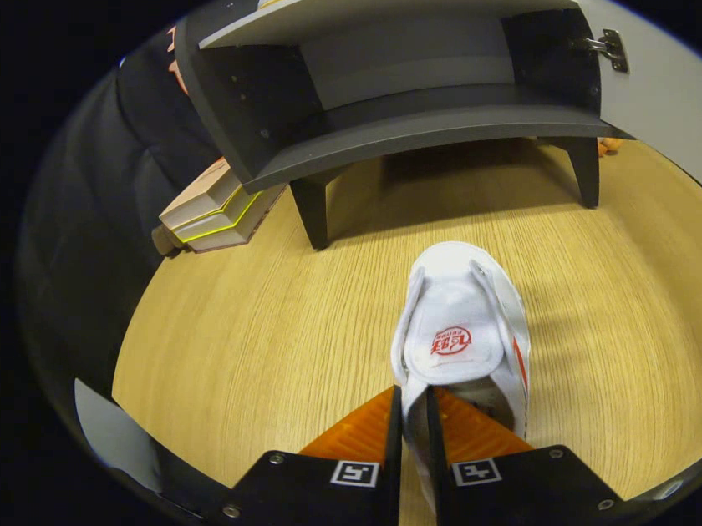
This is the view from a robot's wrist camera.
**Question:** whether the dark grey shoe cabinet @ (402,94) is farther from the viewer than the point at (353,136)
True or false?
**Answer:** true

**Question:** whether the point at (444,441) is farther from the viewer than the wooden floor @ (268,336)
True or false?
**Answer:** false

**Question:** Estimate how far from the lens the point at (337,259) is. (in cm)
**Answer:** around 29.6 centimeters

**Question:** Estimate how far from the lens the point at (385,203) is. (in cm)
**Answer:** around 33.9 centimeters

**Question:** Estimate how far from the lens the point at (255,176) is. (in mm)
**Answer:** around 234 millimeters

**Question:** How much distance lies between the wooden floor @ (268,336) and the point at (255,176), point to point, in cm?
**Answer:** around 17.4 centimeters

